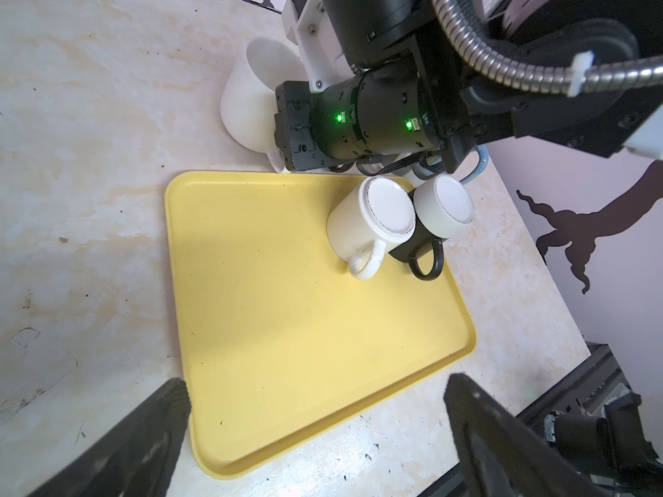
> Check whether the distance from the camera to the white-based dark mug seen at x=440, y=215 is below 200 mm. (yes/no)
No.
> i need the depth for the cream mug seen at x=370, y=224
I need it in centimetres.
About 30 cm.
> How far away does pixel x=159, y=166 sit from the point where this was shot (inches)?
Roughly 11 in from the viewpoint.
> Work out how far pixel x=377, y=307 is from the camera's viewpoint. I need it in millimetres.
362 mm from the camera.
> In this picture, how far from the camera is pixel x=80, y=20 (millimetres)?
About 299 mm.
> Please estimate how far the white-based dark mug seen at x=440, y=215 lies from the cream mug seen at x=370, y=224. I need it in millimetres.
Roughly 97 mm in a straight line.
